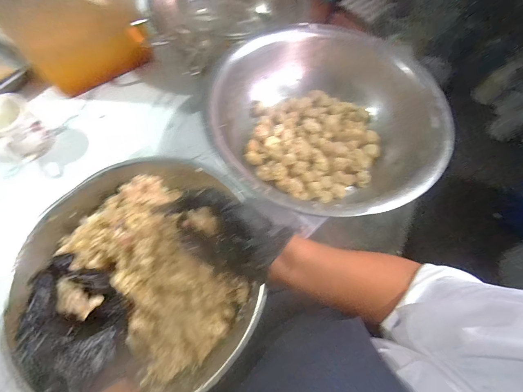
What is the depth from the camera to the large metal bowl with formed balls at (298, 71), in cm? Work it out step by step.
Edge pixels: (205, 120), (453, 120)
Actual span across the view ≈ 46.4 cm
Span in the image = 453 - 205 = 248 px
Focal length ≈ 260 px
Distance from the camera = focal length · actual span / span in the image = 260 · 46.4 / 248 = 48.6 cm
